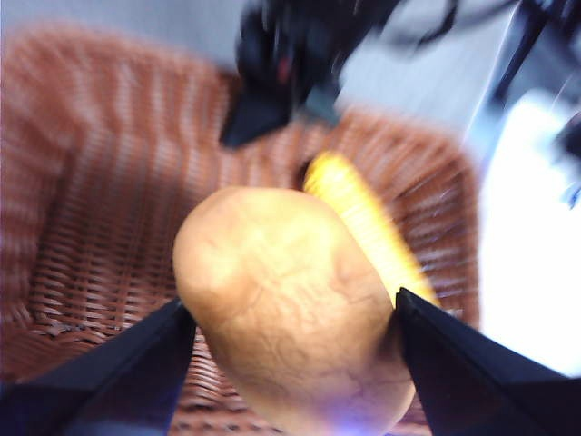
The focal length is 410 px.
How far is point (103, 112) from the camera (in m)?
0.28
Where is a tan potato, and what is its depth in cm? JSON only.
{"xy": [290, 299], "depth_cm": 10.5}
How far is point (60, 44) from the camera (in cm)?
24.2
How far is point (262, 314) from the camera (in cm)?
10.4
